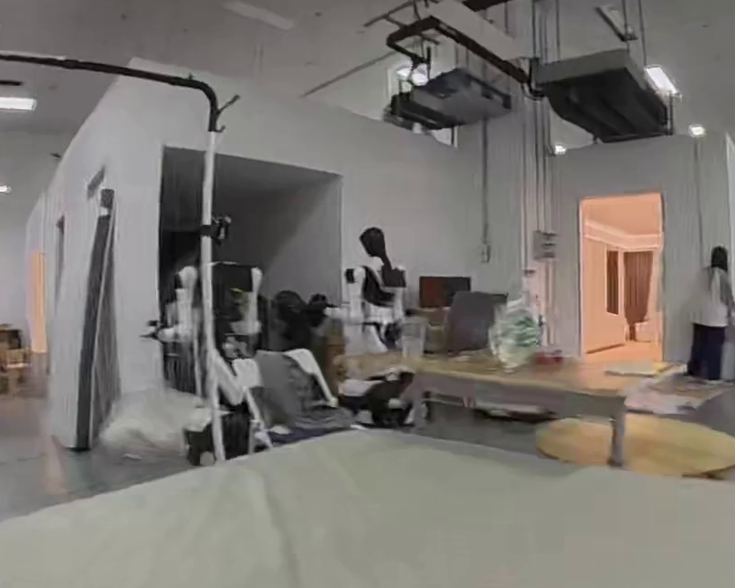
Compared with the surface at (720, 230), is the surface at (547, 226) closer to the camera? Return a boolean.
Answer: False
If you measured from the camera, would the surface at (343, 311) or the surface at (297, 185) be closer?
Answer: Comparing how far the surface at (343, 311) and the surface at (297, 185) are from the camera, the nearer is the surface at (343, 311).
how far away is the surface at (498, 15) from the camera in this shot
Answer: The camera is separated from the surface at (498, 15) by 5.9 metres.
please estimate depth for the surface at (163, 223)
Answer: The scene depth at the surface at (163, 223) is 4.3 metres.
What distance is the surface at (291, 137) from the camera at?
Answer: Measured from the camera, the surface at (291, 137) is 5.0 metres away.
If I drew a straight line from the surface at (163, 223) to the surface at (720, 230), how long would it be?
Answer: The real-world distance between the surface at (163, 223) and the surface at (720, 230) is approximately 5.7 metres.
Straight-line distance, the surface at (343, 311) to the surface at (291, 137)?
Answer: The segment joining the surface at (343, 311) and the surface at (291, 137) has a length of 2.0 metres.
